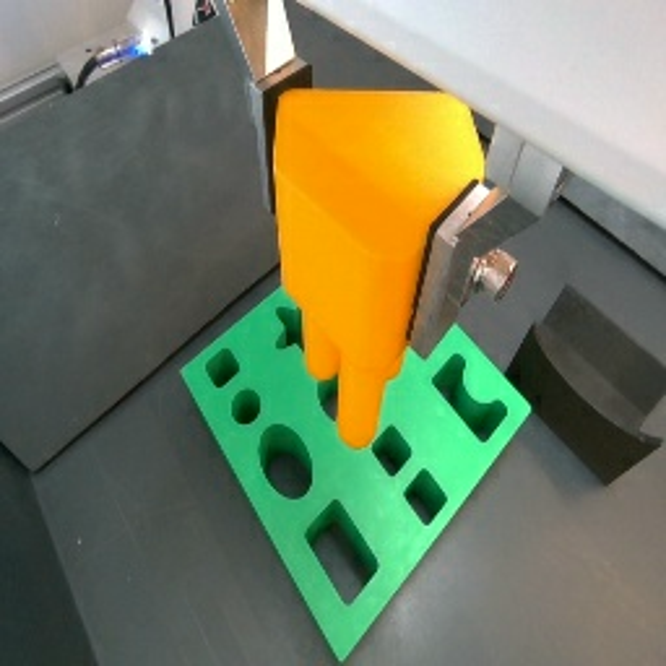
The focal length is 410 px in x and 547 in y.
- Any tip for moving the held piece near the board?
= Line up its prongs before lowering it.
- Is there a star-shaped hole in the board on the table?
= Yes, there is.
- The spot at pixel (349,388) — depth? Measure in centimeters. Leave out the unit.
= 16.3
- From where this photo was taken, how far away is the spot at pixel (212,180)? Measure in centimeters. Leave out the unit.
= 43.5
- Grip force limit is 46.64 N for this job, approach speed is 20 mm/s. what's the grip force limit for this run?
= 46.64 N
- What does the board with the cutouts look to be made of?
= It looks like smooth plastic, possibly 3D printed.
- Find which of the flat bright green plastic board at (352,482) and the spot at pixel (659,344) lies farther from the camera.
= spot at pixel (659,344)
